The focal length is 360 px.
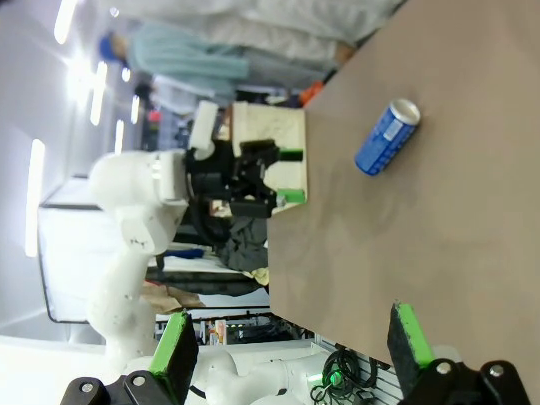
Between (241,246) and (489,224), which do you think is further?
(241,246)

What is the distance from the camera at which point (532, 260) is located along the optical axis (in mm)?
304

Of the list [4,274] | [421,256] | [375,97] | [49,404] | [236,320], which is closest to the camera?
[421,256]

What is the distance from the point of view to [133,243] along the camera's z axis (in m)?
0.569

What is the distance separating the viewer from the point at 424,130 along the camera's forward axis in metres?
0.488

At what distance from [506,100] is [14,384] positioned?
202.6 centimetres

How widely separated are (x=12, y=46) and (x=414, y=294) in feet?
10.330

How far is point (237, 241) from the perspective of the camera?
6.227ft

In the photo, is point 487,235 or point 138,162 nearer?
point 487,235

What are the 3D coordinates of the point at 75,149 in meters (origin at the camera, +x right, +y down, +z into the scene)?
(-1.889, -0.514, 3.174)

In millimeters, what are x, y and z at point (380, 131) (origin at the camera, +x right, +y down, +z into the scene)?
(163, -105, 514)

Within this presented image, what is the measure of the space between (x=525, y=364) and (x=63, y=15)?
395.6 centimetres

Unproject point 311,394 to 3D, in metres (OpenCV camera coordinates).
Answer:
(0.112, 0.533, 0.912)

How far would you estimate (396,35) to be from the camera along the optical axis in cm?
54.5

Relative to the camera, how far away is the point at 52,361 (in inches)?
53.92

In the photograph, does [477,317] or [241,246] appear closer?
[477,317]

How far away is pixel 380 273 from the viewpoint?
58.8 cm

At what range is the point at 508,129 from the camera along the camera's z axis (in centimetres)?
33.9

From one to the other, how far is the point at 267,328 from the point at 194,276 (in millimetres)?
1204

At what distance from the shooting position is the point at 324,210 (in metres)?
0.817

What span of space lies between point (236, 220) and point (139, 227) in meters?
1.372

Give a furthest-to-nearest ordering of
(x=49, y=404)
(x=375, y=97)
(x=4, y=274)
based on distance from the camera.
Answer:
(x=4, y=274) → (x=49, y=404) → (x=375, y=97)

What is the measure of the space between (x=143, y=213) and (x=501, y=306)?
0.501 m
